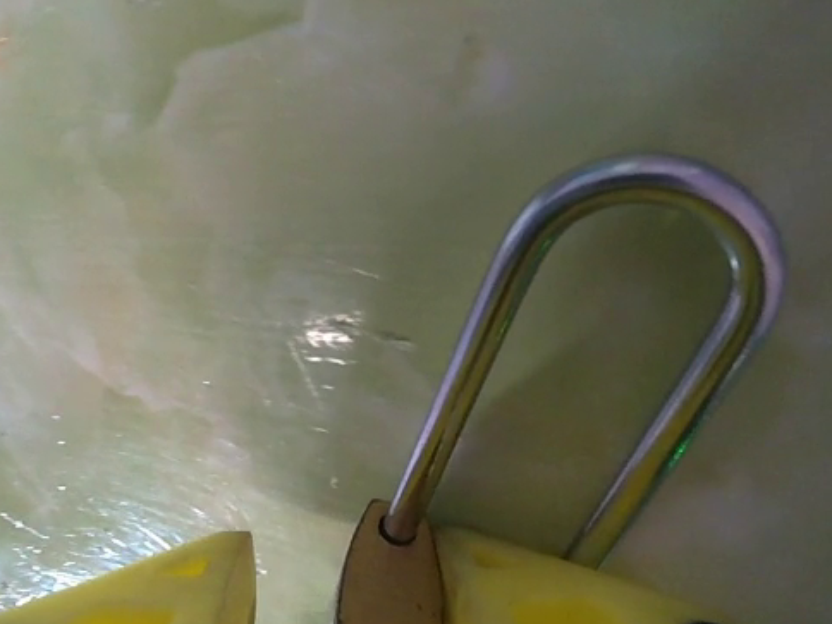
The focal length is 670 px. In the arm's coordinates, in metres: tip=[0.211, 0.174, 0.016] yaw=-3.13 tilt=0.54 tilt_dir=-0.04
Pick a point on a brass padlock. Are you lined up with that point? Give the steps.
Brass padlock: pixel (389, 614)
Spot straight below the gripper: (364, 530)
Offset right in the picture ≈ 0.011 m
Offset up in the picture ≈ 0.003 m
Picture right, in the arm's axes = (cos(yaw), sin(yaw)) = (cos(-3.13), sin(-3.13)) = (-1.000, -0.012)
Picture up, in the arm's axes = (-sin(yaw), cos(yaw)) = (0.012, -1.000)
Move = offset right × picture right + offset up × picture up = 0.011 × (-1.000, -0.012) + 0.003 × (0.012, -1.000) = (-0.011, -0.003) m
New position = tip + move = (0.211, 0.174) + (-0.011, -0.003) = (0.200, 0.171) m
Length of the move = √((-0.011)² + (-0.003)²) = 0.011 m
Lined up (within 0.02 m)? 0.011 < 0.02, so yes
